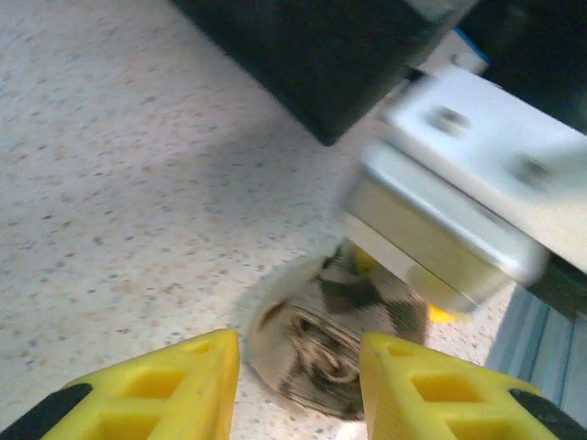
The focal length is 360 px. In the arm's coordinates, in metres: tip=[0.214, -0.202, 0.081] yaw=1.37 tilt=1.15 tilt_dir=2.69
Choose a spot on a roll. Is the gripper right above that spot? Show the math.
Roll: pixel (322, 344)
Where the gripper would land: (212, 392)
Gap right in the picture: about 0.031 m
Gap up in the picture: about 0.014 m
Picture right, in the arm's axes = (cos(yaw), sin(yaw)) = (cos(1.37), sin(1.37)) = (0.199, 0.980)
Picture up, in the arm's axes = (-sin(yaw), cos(yaw)) = (-0.980, 0.199)
Move = gap right * picture right + gap up * picture up = 0.031 * (0.199, 0.980) + 0.014 * (-0.980, 0.199) = (-0.008, 0.033) m
Target = tip + move = (0.214, -0.202) + (-0.008, 0.033) = (0.206, -0.169) m
Length of the move = sqrt((-0.008)^2 + 0.033^2) = 0.034 m
Lined up (within 0.02 m)? 0.034 >= 0.02, so no
